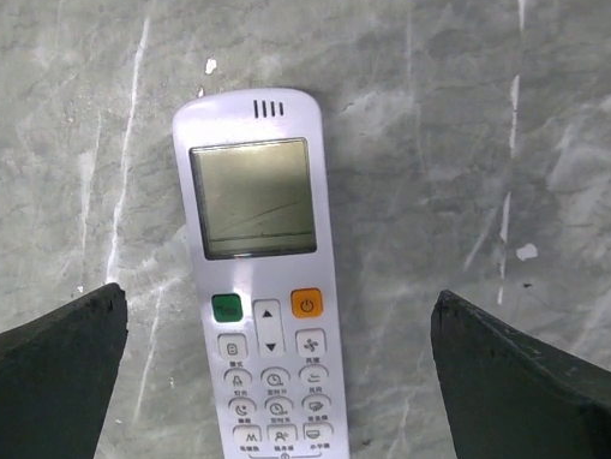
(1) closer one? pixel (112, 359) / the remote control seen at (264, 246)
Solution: pixel (112, 359)
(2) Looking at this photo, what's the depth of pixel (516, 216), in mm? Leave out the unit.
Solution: 183
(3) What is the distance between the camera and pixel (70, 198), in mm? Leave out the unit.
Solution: 183
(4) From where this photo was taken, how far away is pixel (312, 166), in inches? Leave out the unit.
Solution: 6.2
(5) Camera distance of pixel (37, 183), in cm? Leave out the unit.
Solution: 18.2
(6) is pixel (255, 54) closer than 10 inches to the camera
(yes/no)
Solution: yes
